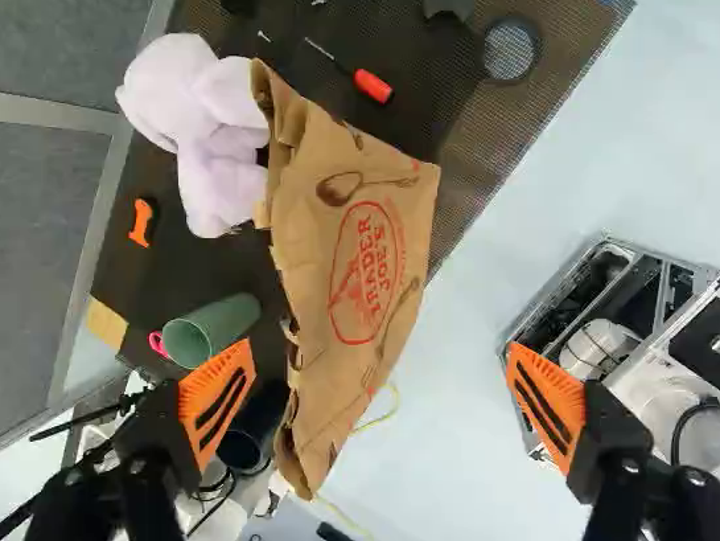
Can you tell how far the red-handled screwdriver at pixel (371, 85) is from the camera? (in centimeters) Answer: Roughly 49 centimeters from the viewpoint.
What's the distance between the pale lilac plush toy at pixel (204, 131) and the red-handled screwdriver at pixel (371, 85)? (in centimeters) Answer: About 25 centimeters apart.
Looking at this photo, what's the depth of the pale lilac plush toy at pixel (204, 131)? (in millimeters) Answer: The depth is 438 millimeters.
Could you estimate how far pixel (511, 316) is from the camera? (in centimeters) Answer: That's 118 centimeters.
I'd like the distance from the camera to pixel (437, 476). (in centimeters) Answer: It's 146 centimeters away.
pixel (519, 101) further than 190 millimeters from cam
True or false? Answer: true
